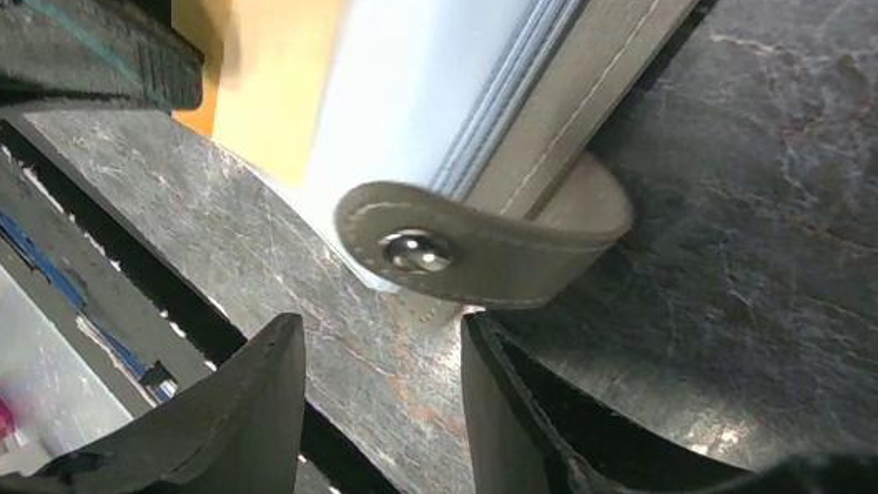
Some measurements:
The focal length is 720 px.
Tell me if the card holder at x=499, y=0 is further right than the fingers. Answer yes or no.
yes
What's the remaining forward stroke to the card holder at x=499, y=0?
about 0.010 metres
